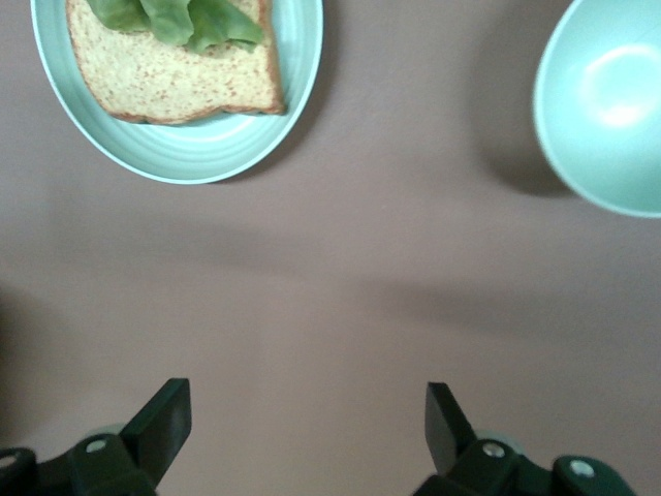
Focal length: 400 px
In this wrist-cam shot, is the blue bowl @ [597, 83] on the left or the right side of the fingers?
right
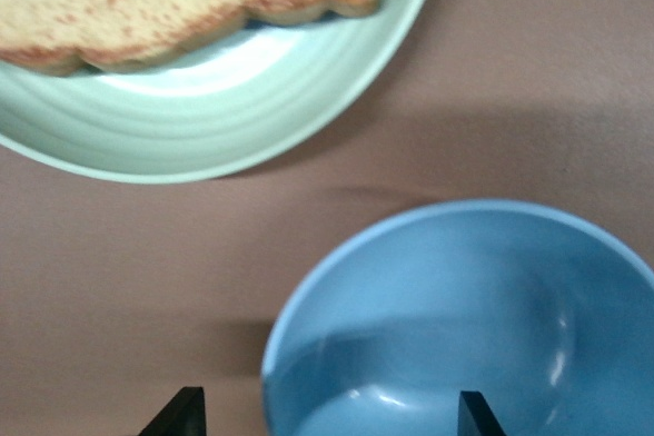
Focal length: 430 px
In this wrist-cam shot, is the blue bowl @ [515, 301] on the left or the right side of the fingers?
right
